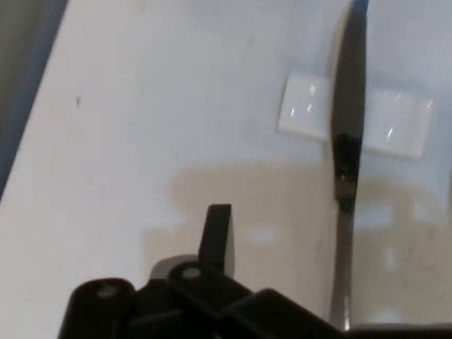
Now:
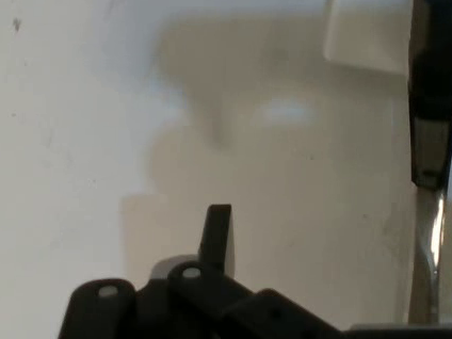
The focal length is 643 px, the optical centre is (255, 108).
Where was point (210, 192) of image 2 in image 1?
[198, 219]
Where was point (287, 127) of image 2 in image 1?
[253, 175]
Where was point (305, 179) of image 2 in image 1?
[263, 211]
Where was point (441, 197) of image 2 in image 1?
[351, 223]
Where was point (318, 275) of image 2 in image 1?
[268, 280]
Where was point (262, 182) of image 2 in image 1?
[234, 213]
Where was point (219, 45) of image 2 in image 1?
[211, 119]
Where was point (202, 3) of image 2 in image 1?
[202, 91]
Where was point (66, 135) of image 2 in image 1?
[103, 176]
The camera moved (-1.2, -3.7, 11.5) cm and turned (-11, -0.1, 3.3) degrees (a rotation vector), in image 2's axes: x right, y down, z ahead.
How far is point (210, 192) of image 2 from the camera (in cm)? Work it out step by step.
In image 1: (198, 219)
Lens distortion: small
With the camera's turn undone = (198, 219) rotated by (11, 0.1, -3.3) degrees = (203, 98)
Parallax in y = 98 − 192 = -94 px
Pixels from centre = 98 − 108 = -10 px
Depth = (focal length × move down − pixels from centre × move ahead) / parallax = (643 × (-3.7) − (-10) × 11.5) / (-94) = (-2379.1 − (-115)) / (-94) = -2264.1 / (-94) = 24.1 cm
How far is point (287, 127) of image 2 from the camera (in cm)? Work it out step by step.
In image 1: (253, 175)
Lens distortion: small
With the camera's turn undone = (253, 175) rotated by (11, 0.1, -3.3) degrees = (254, 51)
Parallax in y = 51 − 127 = -76 px
Pixels from centre = 51 − 108 = -57 px
Depth = (focal length × move down − pixels from centre × move ahead) / parallax = (643 × (-3.7) − (-57) × 11.5) / (-76) = (-2379.1 − (-655.5)) / (-76) = -1723.6 / (-76) = 22.7 cm
